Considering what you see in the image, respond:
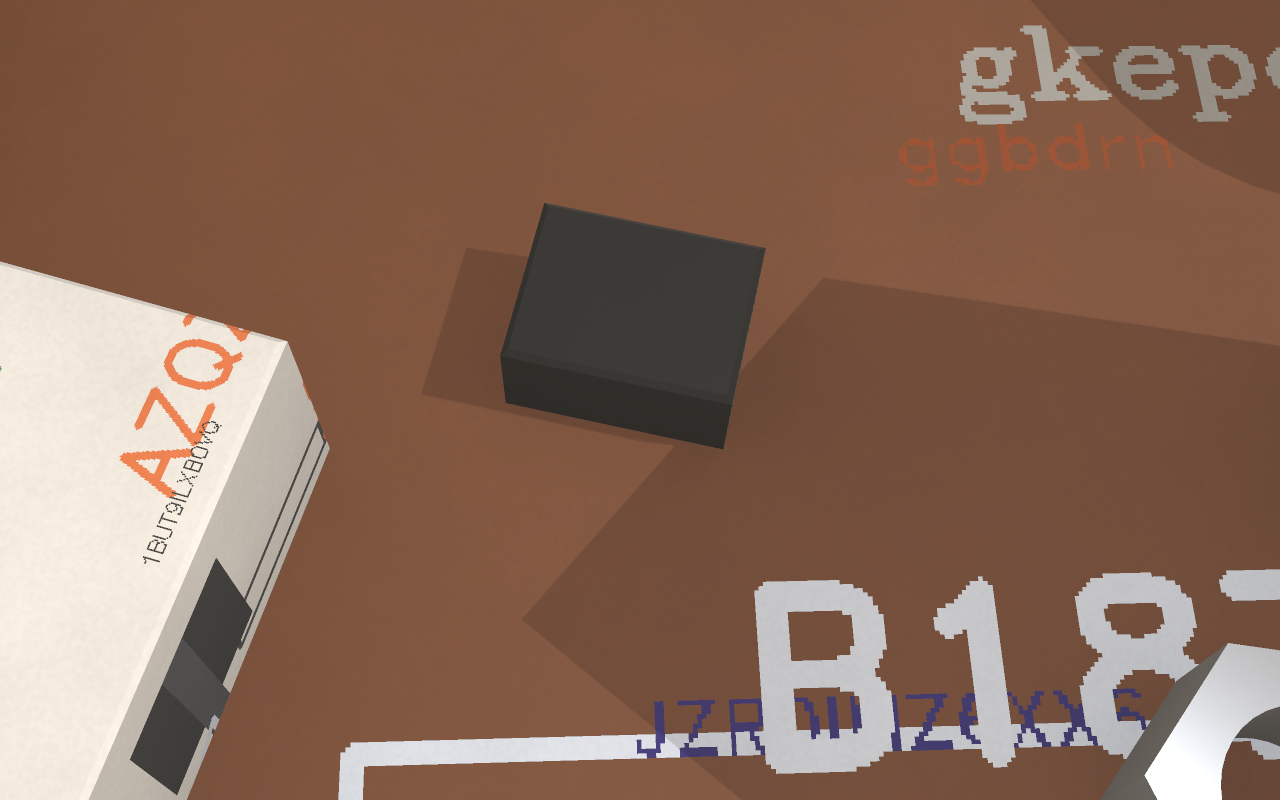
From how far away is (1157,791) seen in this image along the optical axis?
0.649ft

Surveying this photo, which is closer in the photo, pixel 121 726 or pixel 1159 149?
pixel 121 726

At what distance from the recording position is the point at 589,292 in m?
0.228

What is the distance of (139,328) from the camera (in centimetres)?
20.2

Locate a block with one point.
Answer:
[631,325]

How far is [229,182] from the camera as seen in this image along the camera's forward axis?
0.256 m

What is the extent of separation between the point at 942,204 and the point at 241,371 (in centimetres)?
12.1

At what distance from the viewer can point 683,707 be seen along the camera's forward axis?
0.221 m

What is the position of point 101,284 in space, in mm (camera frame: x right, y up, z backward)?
(-86, 18, -247)

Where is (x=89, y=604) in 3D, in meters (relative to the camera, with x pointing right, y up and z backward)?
(-0.066, -0.025, -0.186)

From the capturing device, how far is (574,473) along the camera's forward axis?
9.28 inches

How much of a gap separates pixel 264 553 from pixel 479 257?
62 mm

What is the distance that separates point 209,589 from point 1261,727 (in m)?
0.144

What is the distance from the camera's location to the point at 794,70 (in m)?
0.268

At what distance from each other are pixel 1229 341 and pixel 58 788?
0.605 ft

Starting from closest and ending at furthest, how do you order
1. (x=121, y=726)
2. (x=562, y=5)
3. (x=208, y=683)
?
(x=121, y=726), (x=208, y=683), (x=562, y=5)

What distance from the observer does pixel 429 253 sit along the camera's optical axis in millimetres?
251

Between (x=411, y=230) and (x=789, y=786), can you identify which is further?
(x=411, y=230)
